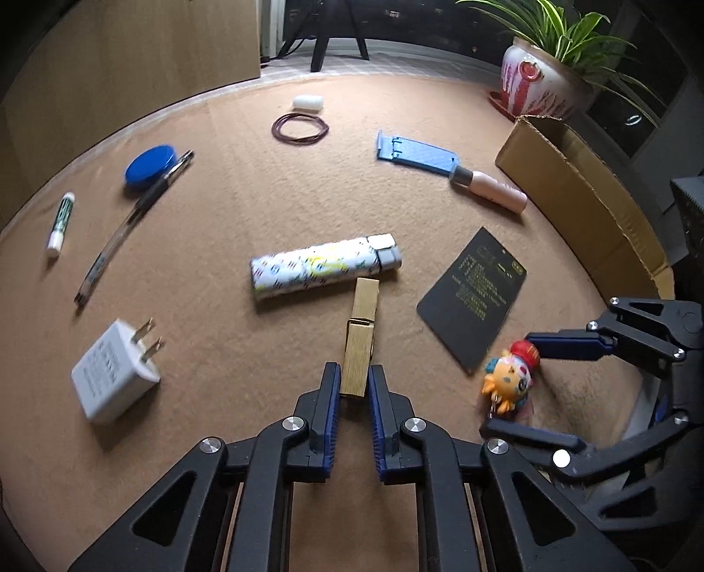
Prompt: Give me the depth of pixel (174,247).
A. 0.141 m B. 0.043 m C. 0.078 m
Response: A

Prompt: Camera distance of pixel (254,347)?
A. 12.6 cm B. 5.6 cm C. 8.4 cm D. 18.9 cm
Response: A

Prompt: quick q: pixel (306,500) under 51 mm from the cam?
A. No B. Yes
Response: A

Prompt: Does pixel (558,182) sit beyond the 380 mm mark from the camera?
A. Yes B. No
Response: B

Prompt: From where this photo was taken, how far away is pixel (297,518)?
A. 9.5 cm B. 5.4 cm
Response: A

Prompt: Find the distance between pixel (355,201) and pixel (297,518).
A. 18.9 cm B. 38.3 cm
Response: A

